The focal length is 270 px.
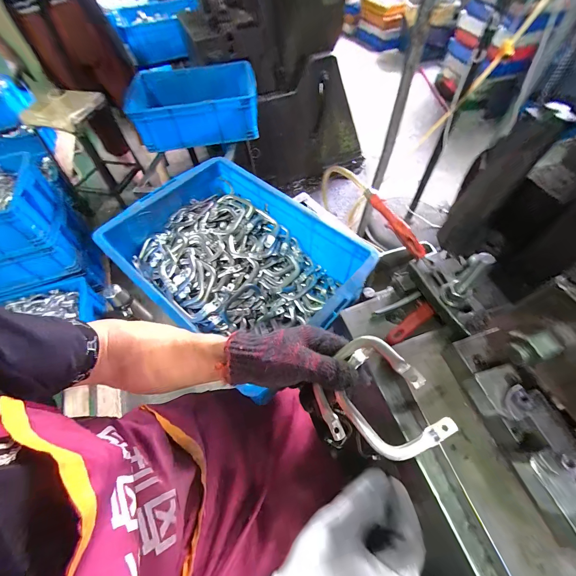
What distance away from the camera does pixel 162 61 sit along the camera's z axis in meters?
1.639

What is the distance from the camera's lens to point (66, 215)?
3.912 ft

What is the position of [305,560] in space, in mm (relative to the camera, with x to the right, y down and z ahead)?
(13, 202, 202)

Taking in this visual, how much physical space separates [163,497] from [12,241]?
1.081 metres

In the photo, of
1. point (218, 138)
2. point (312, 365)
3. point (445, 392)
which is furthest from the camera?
point (218, 138)

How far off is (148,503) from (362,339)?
0.322 metres

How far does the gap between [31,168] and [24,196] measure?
0.713ft

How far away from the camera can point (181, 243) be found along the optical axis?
61.5 cm

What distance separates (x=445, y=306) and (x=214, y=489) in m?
0.455

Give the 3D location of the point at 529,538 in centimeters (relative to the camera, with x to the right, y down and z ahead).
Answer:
(24.3, 25.2, 27.2)

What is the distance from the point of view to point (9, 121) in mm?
1711

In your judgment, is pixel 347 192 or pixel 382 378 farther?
pixel 347 192

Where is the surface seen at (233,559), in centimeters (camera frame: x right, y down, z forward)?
(-7.6, 37.6, 37.6)

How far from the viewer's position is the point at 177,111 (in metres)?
1.015

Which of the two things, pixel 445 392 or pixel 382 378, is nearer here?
pixel 445 392

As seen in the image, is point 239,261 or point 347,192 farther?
point 347,192

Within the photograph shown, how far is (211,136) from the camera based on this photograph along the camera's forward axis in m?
1.123

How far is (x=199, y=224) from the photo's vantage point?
631 millimetres

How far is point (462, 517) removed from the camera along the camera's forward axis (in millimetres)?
305

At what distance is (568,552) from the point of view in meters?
0.260

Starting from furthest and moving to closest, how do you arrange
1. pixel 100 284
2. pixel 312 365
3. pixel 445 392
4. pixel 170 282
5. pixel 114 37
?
pixel 114 37 > pixel 100 284 > pixel 170 282 > pixel 445 392 > pixel 312 365

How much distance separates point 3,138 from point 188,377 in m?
2.505

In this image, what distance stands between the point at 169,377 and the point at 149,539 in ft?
0.579
